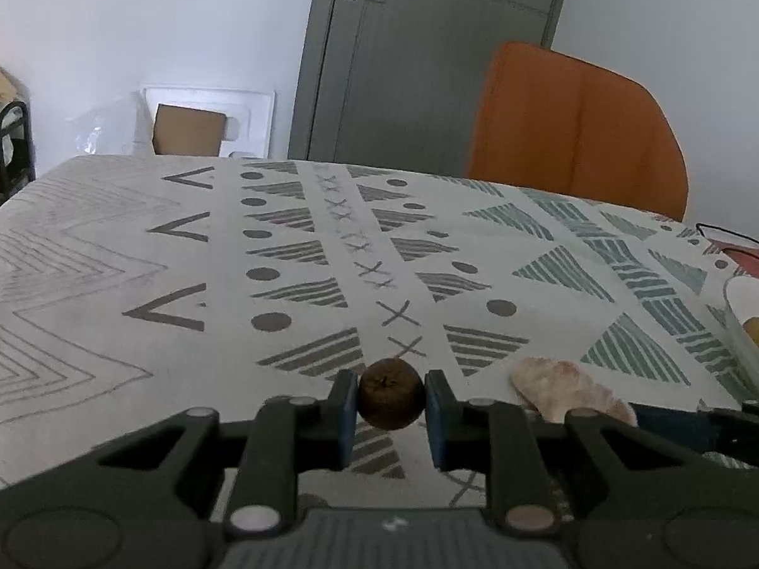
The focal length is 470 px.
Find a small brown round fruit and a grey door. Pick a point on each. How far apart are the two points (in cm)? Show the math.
Small brown round fruit: at (391, 398), depth ≈ 13.4 cm
Grey door: at (437, 7), depth ≈ 142.4 cm
Gap across the image ≈ 94.9 cm
Depth gap = 142.4 − 13.4 = 129.0 cm
Total distance = √(gap across the image² + depth gap²) = √(94.9² + 129.0²) = 160.1 cm
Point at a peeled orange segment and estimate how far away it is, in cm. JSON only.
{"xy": [563, 389], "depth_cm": 20.3}
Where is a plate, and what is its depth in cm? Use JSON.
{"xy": [739, 329], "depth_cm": 24.8}
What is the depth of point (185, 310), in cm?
21.3
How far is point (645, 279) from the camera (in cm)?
35.1
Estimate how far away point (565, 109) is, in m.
0.723
